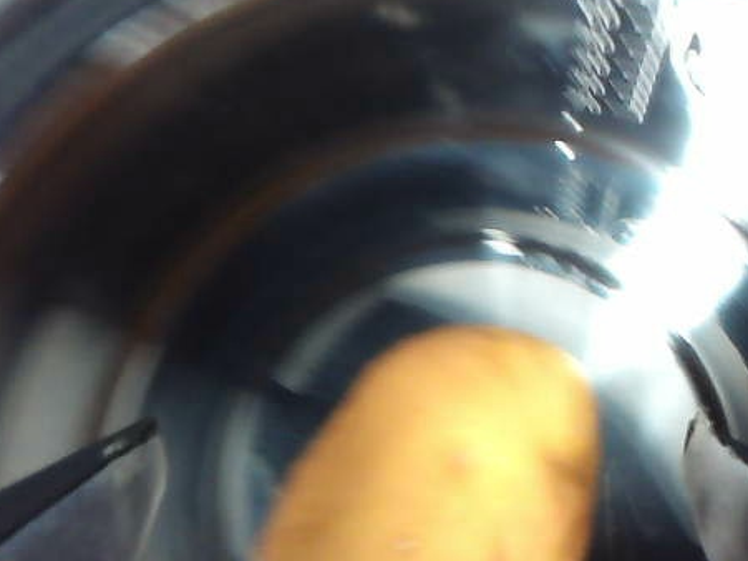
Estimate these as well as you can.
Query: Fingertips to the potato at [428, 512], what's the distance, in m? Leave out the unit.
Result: 0.013
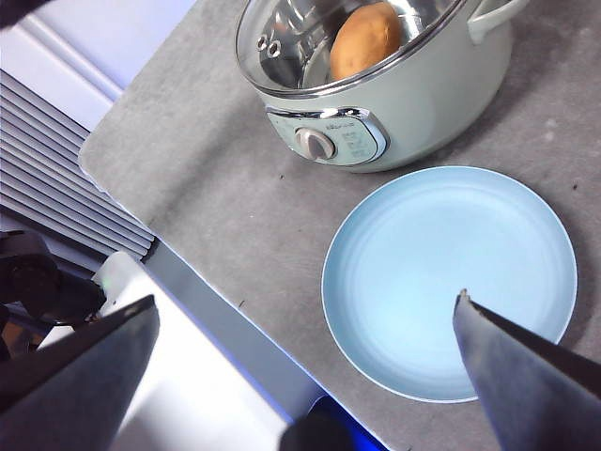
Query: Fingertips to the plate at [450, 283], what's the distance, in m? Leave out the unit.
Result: 0.254
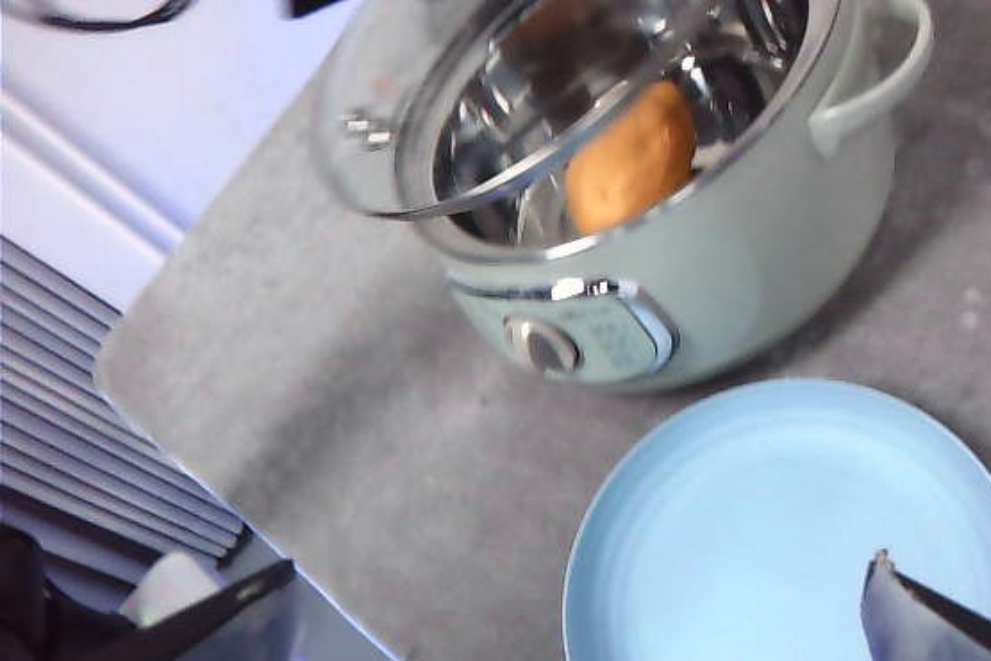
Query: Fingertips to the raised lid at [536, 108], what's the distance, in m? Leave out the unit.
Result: 0.369
